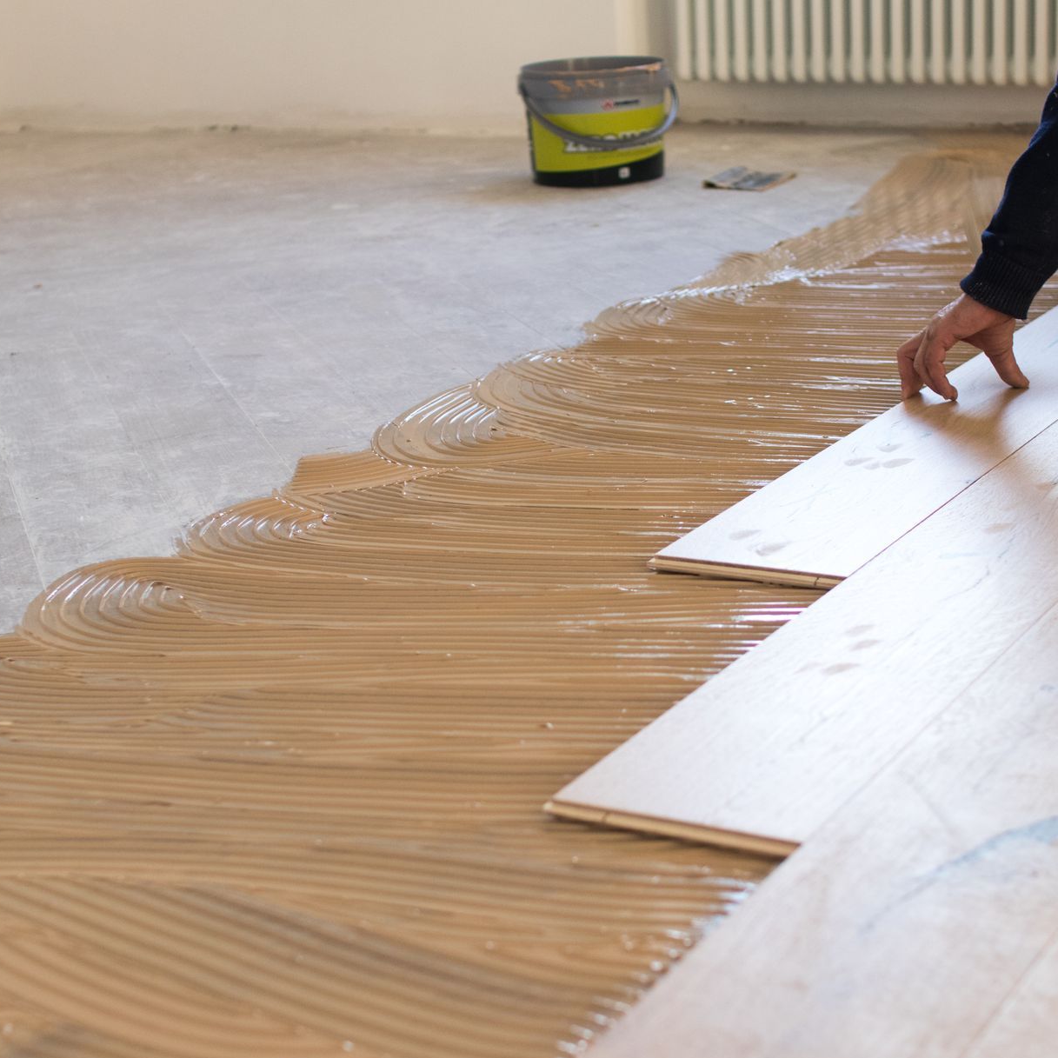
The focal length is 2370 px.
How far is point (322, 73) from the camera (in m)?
5.791
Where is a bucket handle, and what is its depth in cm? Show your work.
Pixel: (602, 139)
Edges: (527, 114), (670, 129)
Apparent size = sqrt((670 - 527)^2 + (129 - 114)^2) = 144 px
Real size: about 28.2 cm
Distance = focal length * real size / apparent size = 2370 * 28.2 / 144 = 464.1 cm
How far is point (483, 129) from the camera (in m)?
5.590
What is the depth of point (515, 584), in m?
2.432
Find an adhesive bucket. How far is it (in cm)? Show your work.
Pixel: (598, 119)
Edges: (529, 123), (675, 114)
Apparent size = sqrt((675 - 529)^2 + (123 - 114)^2) = 146 px
Real size: about 28.8 cm
Distance = focal length * real size / apparent size = 2370 * 28.8 / 146 = 467.5 cm
